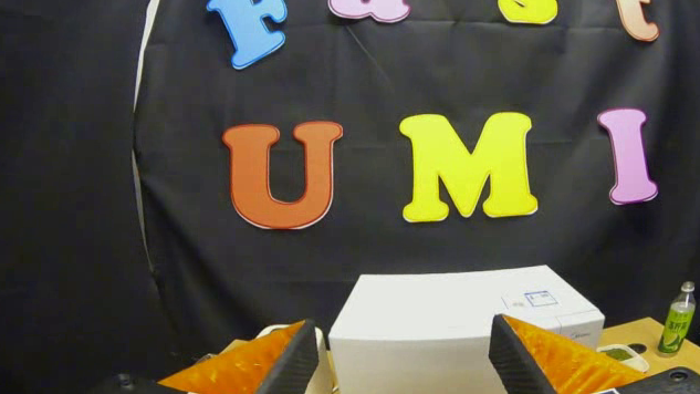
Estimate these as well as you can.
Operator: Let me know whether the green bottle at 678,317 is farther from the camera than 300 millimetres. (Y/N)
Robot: Y
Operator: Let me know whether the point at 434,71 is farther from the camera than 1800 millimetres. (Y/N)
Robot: N
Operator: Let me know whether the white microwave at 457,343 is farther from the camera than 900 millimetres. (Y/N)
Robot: N
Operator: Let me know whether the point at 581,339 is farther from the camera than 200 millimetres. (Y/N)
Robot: Y
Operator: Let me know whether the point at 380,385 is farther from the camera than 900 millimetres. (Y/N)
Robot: N
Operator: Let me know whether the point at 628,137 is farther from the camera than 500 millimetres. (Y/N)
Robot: Y
